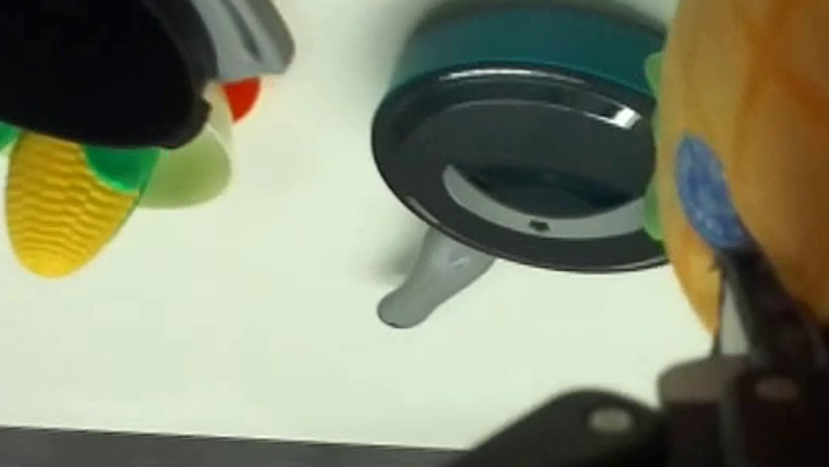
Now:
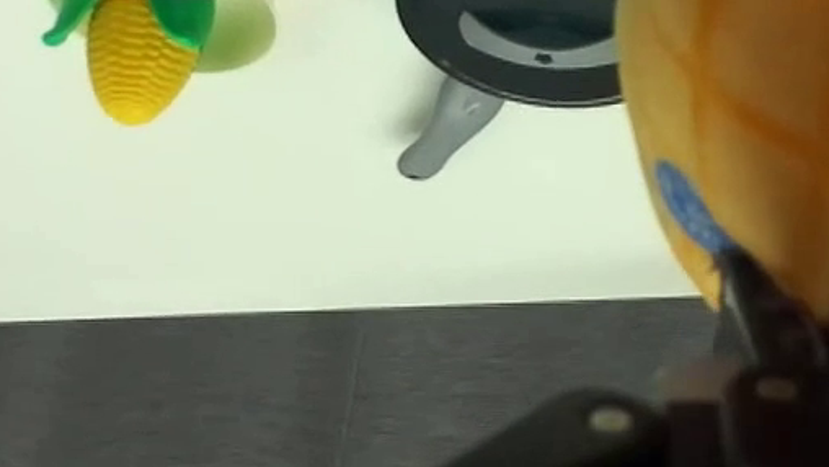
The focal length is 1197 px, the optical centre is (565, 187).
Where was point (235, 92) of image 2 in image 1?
[189, 226]
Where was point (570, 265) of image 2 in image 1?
hidden
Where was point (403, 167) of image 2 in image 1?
[384, 313]
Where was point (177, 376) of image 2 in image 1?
[166, 463]
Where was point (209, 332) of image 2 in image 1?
hidden
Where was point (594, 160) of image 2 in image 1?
[601, 318]
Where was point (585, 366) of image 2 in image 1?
out of view
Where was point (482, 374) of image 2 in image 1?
out of view
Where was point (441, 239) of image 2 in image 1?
[428, 382]
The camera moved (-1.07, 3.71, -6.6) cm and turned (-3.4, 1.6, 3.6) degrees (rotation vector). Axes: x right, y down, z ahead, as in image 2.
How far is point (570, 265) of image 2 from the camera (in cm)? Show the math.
In image 1: hidden, so can't triangulate
Depth ~ 67.2 cm
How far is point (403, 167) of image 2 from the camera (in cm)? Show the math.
In image 1: (384, 313)
Lens distortion: small
With the camera's turn undone = (384, 313) rotated by (3.4, -1.6, -3.6) degrees = (357, 254)
Disparity in y = 254 - 167 = 87 px
Pixels from centre = 254 - 187 = 67 px
Depth = (focal length * move down - pixels from centre * move ahead) / disparity = (1197 * 3.71 - 67 * (-6.6)) / 87 = (4440.87 - (-442.2)) / 87 = 4883.07 / 87 = 56.1 cm
